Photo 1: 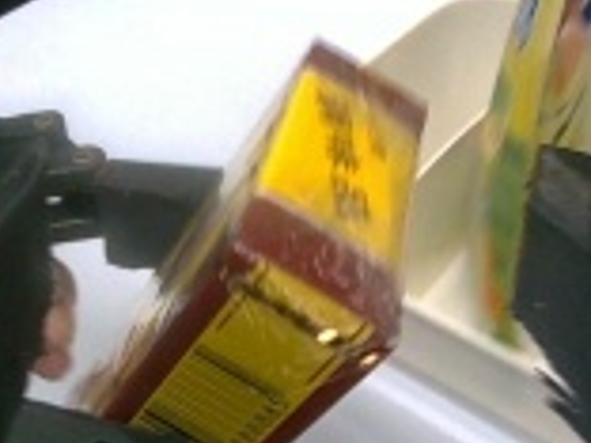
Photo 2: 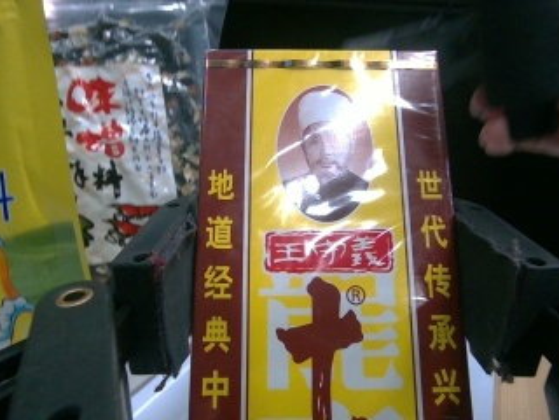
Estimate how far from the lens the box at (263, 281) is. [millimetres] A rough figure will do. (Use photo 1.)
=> 97 mm.
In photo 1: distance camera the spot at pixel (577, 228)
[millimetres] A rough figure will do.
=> 89 mm.
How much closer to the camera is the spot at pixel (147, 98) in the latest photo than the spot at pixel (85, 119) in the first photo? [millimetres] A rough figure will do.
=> 239 mm.
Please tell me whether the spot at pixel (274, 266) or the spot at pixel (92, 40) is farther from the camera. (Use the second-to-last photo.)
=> The spot at pixel (92, 40).
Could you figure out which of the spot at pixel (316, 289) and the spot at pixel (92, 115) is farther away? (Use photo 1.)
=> The spot at pixel (92, 115).
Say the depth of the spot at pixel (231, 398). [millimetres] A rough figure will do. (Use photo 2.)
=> 71 mm.
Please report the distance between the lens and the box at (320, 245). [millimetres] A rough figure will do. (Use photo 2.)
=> 77 mm.
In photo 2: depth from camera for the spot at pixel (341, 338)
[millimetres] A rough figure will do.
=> 72 mm.
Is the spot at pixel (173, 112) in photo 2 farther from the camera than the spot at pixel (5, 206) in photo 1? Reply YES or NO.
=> YES.
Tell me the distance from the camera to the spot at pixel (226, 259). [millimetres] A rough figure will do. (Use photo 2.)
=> 76 mm.
